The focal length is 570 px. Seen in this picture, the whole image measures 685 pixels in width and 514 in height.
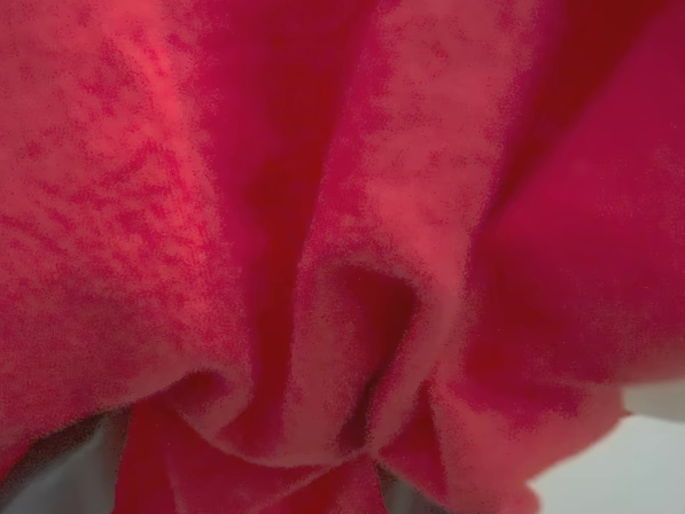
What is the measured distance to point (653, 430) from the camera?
0.56m

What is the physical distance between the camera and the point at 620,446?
56.4cm

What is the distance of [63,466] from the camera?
72mm

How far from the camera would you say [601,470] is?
22.54 inches

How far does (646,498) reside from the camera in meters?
0.56
